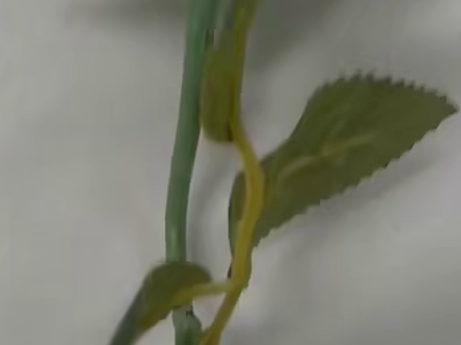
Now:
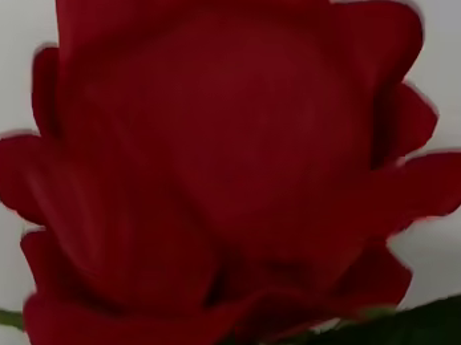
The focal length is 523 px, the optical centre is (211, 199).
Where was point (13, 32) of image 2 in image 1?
out of view
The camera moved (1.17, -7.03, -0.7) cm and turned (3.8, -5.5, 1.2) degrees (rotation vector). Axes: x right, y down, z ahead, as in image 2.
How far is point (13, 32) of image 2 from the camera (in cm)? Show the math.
Match in image 1: out of view, so can't triangulate
Estimated depth ≈ 14.4 cm
